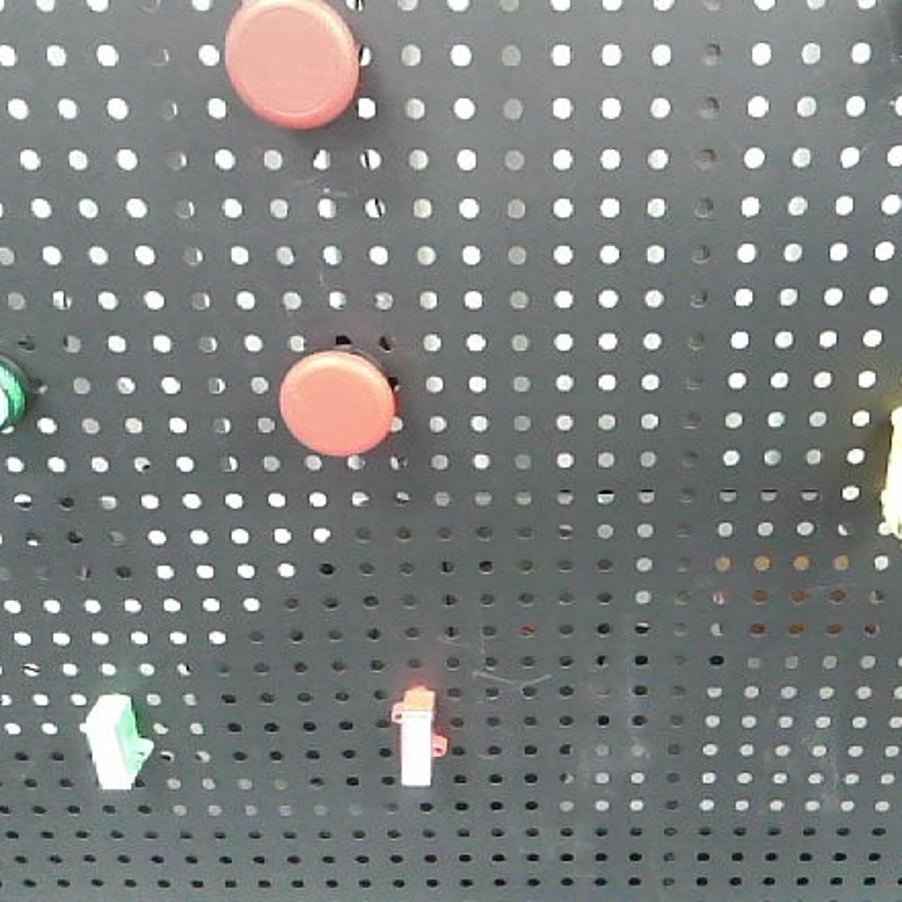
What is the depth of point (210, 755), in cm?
44.3
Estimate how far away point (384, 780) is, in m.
0.45
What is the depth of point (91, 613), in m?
0.41
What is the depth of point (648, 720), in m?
0.44
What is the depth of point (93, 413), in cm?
37.2
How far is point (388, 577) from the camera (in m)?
0.40
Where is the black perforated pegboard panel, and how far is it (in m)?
(648, 294), 0.353 m
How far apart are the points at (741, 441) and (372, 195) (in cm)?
15.9
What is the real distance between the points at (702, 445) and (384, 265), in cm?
13.3
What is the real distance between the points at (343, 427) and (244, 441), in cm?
5.1
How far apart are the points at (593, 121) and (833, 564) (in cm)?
19.4
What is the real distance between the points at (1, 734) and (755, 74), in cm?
40.5
